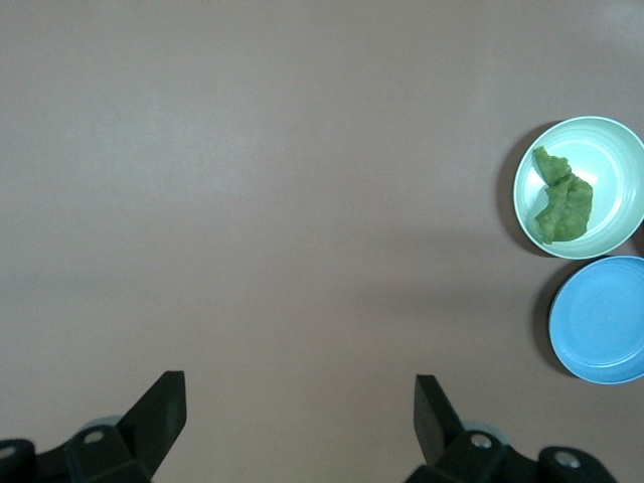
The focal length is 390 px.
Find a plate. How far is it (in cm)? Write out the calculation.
Pixel: (598, 307)
Edges: (596, 262), (596, 382)
Apparent span = 382 − 262 = 120 px
True span ≈ 18.5 cm
Depth = focal length × true span / apparent span = 390 × 18.5 / 120 = 60.1 cm
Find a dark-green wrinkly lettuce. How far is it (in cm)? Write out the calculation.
Pixel: (561, 220)
Edges: (563, 158), (564, 240)
Apparent span = √((564 − 563)² + (240 − 158)²) = 82 px
True span ≈ 11.7 cm
Depth = focal length × true span / apparent span = 390 × 11.7 / 82 = 55.6 cm
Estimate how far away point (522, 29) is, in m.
0.532
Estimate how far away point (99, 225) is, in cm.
55.7
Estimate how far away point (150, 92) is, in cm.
53.3
